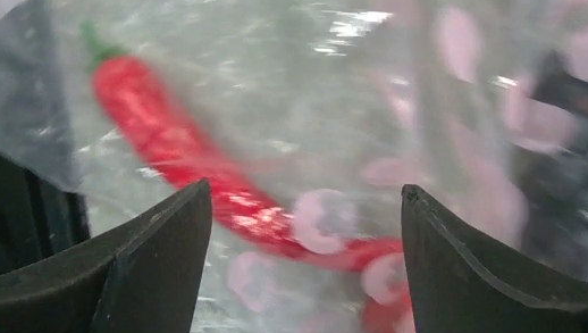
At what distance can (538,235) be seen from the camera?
0.199m

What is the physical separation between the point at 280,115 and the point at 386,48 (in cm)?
5.4

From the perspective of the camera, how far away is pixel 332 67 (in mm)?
211

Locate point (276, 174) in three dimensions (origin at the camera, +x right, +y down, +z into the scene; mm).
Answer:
(-8, 3, 223)

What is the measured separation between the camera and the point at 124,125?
198 mm

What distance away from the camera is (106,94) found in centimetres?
19.6

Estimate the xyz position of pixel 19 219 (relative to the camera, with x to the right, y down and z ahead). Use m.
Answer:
(-0.123, 0.024, 0.229)

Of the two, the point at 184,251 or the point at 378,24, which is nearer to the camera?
the point at 184,251

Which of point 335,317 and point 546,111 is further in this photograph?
point 335,317

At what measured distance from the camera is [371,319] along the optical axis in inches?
8.83

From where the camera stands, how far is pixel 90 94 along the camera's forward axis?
221mm

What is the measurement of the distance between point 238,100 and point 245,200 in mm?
46

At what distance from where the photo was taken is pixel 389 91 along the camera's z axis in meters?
0.212

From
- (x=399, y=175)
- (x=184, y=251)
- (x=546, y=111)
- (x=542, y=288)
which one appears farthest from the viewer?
(x=399, y=175)

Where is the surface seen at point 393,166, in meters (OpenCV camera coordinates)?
(0.044, 0.000, 0.219)

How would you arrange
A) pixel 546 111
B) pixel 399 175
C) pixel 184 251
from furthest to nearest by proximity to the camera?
pixel 399 175 > pixel 546 111 > pixel 184 251

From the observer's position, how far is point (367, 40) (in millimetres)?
208

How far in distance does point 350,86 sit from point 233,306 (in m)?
0.116

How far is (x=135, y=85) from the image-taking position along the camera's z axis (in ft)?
0.640

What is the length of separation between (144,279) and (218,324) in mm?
152

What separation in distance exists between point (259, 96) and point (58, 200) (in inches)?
4.12

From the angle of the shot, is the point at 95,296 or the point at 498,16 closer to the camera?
the point at 95,296
